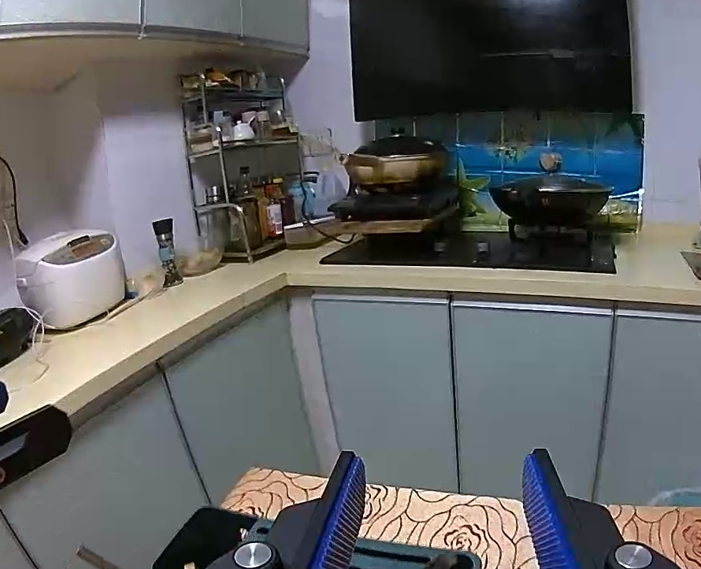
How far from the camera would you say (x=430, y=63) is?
53.25 inches

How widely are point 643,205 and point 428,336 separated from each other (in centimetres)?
81.7

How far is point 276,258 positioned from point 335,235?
24.9 centimetres

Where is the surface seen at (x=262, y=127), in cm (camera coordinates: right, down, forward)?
(-30.3, -51.8, 153.8)

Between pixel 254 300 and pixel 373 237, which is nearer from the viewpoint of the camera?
pixel 254 300

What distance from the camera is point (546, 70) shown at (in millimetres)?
1206

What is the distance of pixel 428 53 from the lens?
1.35 metres

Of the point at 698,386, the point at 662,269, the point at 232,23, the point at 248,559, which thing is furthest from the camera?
the point at 232,23

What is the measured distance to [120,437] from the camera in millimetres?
800

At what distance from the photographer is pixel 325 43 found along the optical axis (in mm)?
1611

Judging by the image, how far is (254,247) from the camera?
144.5 cm

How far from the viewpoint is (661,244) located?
1.16m

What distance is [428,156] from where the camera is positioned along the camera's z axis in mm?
1246

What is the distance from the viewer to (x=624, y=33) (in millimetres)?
1066

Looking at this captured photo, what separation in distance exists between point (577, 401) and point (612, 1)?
1108 mm

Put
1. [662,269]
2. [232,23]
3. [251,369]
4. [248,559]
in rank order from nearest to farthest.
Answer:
[248,559] < [662,269] < [251,369] < [232,23]

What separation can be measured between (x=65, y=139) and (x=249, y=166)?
617mm

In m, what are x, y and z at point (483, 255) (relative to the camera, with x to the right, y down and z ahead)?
(0.326, -0.076, 1.173)

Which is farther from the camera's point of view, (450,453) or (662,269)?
(450,453)

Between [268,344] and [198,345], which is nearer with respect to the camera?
[198,345]

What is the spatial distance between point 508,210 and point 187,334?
31.59 inches

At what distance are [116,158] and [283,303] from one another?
631 millimetres

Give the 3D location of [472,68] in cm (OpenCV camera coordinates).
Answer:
(33.1, -64.7, 130.3)
